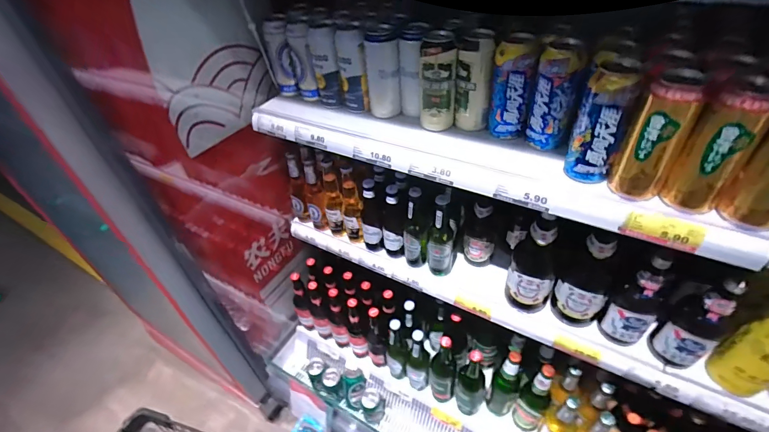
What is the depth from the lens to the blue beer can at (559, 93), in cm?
57.5
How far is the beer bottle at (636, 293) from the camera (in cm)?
65.5
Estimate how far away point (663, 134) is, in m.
0.441
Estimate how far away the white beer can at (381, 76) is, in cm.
71.3
